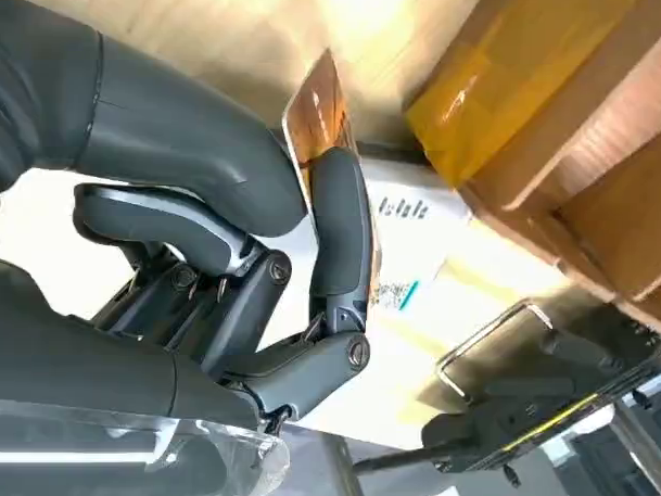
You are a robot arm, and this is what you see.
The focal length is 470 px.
1. the depth at the point at 474,127?
1. 15.2 cm 2. 10.3 cm
1
2. Determine whether the point at 365,397 is positioned farther from the camera than the point at 62,265.
1. Yes 2. No
1
3. Please tell me whether the point at 61,226 or the point at 257,79 is farther from the camera.
1. the point at 61,226 2. the point at 257,79
1
4. Can you tell how far the point at 625,471 is from the camera?
1. 286.3 cm 2. 430.6 cm
1
5. Find the distance between the point at 625,471 and the point at 257,79.
1. 686.9 cm 2. 355.3 cm 3. 2567.0 cm 4. 1327.8 cm
2
6. How far from the camera would you say the point at 453,287 is?
1. 11.7 cm 2. 28.8 cm 3. 18.3 cm 4. 7.4 cm
2
